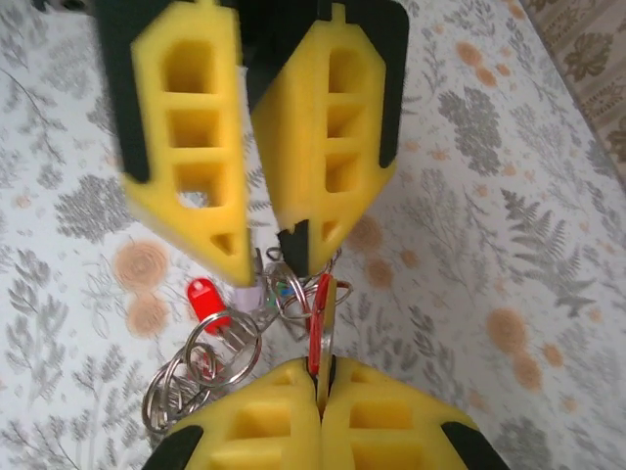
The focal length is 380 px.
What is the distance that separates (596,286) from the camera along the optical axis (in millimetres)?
426

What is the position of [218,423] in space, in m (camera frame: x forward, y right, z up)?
(0.065, -0.017, -0.032)

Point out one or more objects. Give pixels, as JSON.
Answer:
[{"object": "keyring", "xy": [201, 372]}]

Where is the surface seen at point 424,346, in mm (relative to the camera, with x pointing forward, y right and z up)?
(342, 97, -100)

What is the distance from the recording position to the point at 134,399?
0.872 ft

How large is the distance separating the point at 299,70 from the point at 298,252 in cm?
4.7

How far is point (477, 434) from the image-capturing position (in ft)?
0.198

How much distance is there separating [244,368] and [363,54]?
10.08 inches

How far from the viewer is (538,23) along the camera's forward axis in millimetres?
609

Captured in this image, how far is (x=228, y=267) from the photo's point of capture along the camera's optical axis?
88mm

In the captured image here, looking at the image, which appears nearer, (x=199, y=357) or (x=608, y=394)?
(x=199, y=357)

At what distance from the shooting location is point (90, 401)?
25.8cm

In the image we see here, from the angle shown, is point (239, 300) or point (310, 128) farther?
point (239, 300)

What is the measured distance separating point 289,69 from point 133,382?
25.6cm

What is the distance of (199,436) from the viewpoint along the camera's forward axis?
6.1cm

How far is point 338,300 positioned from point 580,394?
26.4cm

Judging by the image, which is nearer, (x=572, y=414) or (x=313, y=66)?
(x=313, y=66)

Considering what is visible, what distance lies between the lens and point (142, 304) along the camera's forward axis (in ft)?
0.950
